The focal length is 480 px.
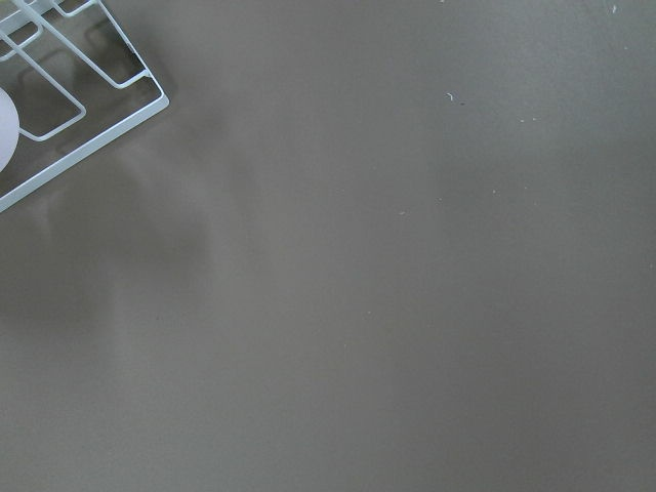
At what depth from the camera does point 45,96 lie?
384 mm

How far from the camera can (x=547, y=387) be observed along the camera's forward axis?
0.354 meters

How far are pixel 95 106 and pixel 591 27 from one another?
0.417 metres

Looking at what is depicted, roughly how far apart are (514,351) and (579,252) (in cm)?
9.4

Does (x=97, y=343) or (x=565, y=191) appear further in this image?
(x=565, y=191)

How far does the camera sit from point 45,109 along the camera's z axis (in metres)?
0.382

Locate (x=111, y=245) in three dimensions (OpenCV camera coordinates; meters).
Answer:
(-0.167, -0.003, 0.367)

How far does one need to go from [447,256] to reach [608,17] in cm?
25.3

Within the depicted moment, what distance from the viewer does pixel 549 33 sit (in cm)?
40.1

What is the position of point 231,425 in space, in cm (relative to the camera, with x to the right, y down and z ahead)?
(-7.1, 12.9, 34.7)

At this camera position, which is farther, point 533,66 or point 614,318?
point 533,66

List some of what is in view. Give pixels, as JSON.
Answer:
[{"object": "wire rack", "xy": [60, 92]}]

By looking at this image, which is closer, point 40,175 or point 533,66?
point 40,175

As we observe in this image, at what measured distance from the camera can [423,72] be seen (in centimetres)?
39.3

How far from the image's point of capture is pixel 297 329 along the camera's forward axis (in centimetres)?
35.8

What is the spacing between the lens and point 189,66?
39.2 cm

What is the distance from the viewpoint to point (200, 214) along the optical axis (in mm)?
372

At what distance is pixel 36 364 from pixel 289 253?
0.204m
